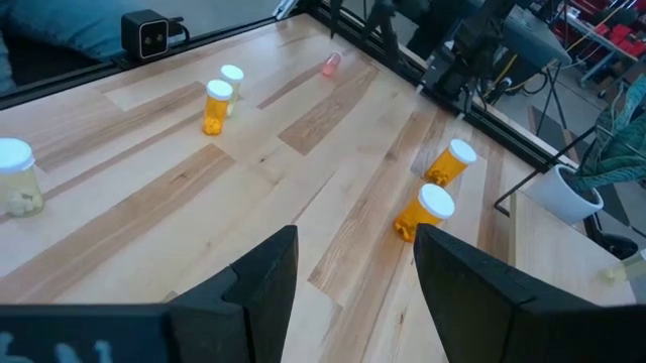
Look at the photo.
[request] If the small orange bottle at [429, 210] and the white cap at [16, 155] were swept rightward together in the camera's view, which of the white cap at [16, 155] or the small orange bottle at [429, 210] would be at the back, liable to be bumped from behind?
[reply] The white cap.
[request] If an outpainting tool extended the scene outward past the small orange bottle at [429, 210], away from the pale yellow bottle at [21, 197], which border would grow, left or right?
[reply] Right.
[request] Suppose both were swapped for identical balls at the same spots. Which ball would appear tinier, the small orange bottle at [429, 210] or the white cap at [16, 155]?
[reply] The small orange bottle.
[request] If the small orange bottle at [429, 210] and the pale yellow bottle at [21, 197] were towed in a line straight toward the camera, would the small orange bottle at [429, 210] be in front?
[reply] No.
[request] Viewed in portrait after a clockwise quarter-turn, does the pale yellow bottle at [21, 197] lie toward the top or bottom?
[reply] Top.
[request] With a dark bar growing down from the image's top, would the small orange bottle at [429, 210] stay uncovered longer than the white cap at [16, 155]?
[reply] Yes.
